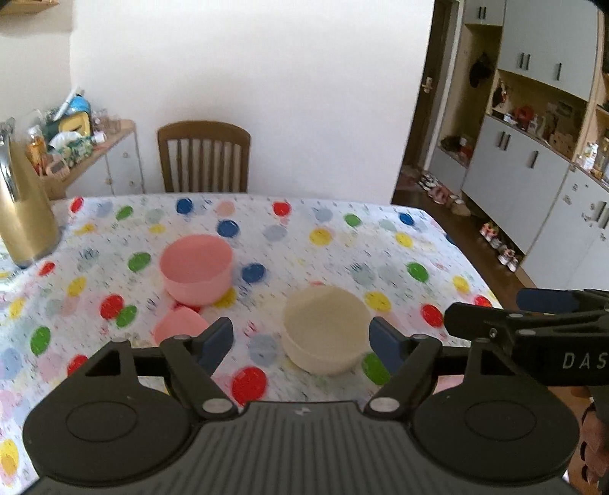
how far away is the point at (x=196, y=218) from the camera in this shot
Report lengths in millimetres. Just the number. 556
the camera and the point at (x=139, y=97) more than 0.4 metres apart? yes
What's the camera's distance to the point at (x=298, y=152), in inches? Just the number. 49.6
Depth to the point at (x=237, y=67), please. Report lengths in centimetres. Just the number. 97.1
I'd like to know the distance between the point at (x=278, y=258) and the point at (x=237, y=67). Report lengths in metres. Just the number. 0.936
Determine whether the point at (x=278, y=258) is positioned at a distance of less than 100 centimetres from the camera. yes
